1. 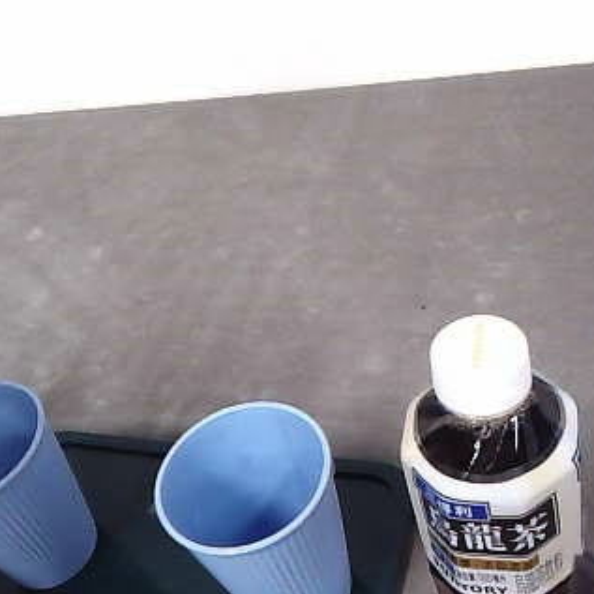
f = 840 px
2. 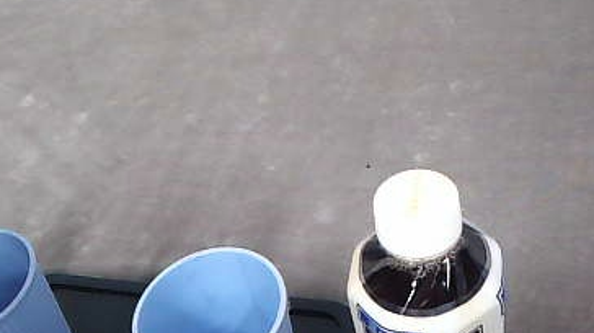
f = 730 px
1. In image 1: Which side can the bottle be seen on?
Right
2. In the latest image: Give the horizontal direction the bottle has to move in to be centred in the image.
Left
